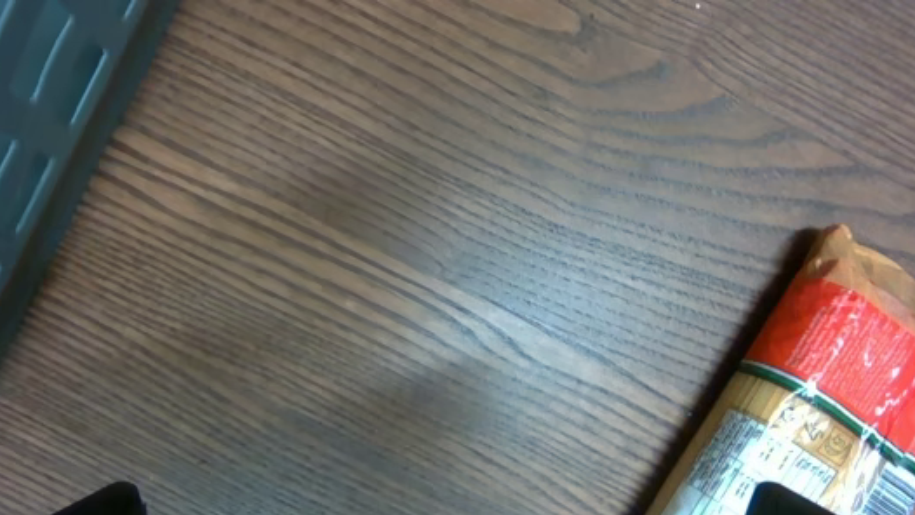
Q1. Camera's-eye view: which sideways move, left or right, would risk hitting the barcode?
A1. Right

Q2. From the camera's view, to sweep the barcode away from the gripper, do you sweep to the right?
A2. Yes

